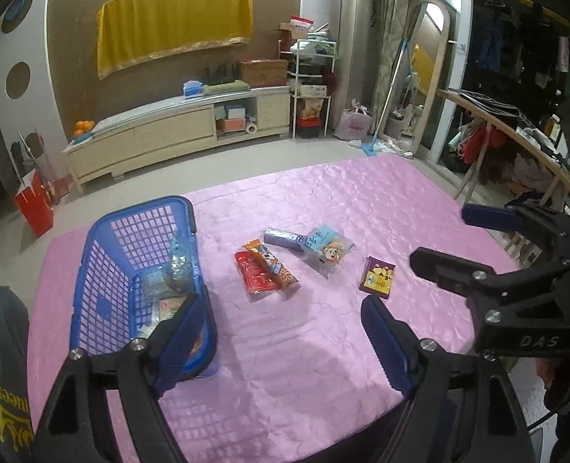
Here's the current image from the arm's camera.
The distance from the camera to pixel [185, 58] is 1306 millimetres.
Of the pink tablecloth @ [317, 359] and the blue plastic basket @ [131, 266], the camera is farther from the blue plastic basket.
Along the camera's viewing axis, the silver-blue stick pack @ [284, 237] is 430 millimetres out.
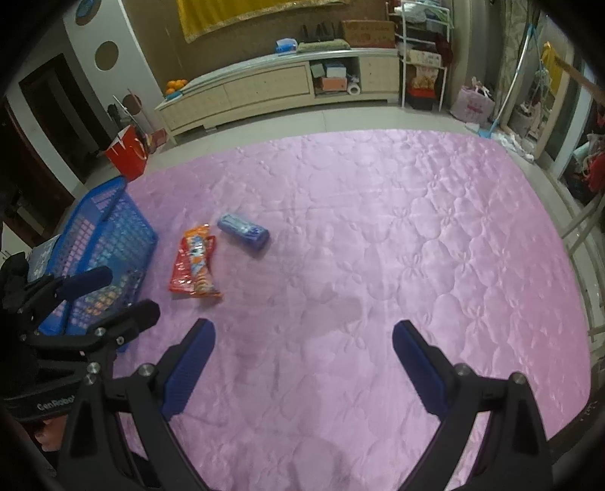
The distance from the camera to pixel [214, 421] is 192 millimetres.
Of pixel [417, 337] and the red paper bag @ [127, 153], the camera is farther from the red paper bag @ [127, 153].
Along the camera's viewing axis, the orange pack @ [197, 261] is 269 millimetres out.
